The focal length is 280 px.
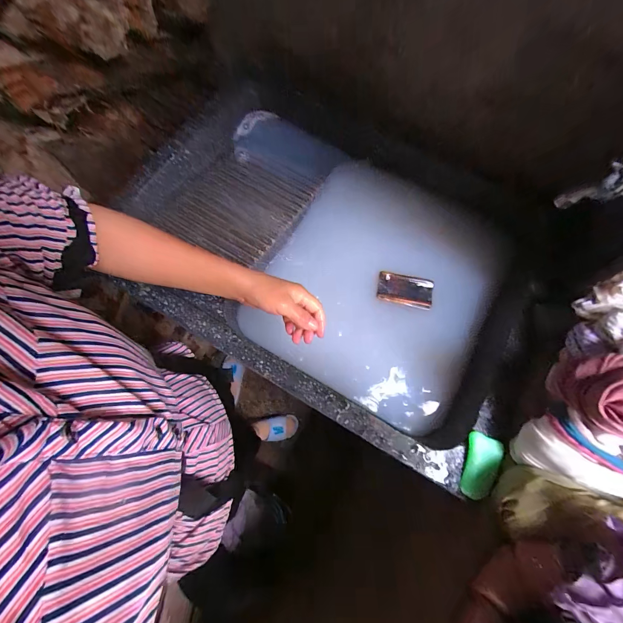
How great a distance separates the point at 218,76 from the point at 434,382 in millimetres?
813

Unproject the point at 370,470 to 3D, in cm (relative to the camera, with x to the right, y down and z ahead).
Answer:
(22.3, 60.5, 108.2)

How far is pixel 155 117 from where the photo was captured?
0.59 metres

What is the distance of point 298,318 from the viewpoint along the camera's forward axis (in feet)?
1.18

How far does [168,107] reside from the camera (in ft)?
1.94

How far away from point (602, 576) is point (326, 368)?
0.53 metres

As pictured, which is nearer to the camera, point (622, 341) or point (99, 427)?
point (99, 427)

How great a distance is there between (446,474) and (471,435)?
0.228ft

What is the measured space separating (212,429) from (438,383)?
0.47 m

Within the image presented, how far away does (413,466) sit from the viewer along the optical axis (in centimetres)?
42.1

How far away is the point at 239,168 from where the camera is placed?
2.161ft

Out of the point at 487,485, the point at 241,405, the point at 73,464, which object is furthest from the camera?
the point at 241,405

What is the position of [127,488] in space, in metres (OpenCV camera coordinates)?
(-0.128, 0.124, 0.199)

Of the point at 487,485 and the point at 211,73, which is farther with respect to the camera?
the point at 211,73

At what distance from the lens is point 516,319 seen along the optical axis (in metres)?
0.52

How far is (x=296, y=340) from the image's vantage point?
41.8cm

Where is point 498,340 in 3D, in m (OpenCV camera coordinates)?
(0.363, 0.056, 0.551)

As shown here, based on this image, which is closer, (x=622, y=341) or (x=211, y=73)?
(x=622, y=341)

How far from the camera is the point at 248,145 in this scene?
69.3 cm

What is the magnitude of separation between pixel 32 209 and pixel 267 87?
50.1cm

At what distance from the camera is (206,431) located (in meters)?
0.38

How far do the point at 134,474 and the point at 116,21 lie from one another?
25.35 inches

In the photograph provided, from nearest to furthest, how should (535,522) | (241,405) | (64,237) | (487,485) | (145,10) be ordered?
(64,237) → (535,522) → (487,485) → (145,10) → (241,405)
